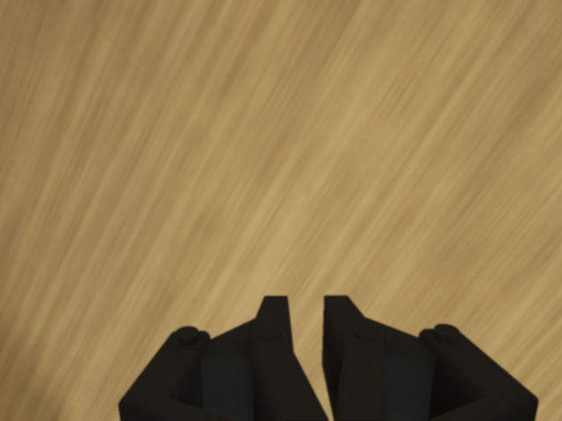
farther of pixel [55, 150] and pixel [94, 373]:
Pixel [94, 373].
range to pixel [315, 38]:
27 centimetres.
pixel [533, 379] depth:
36 centimetres.
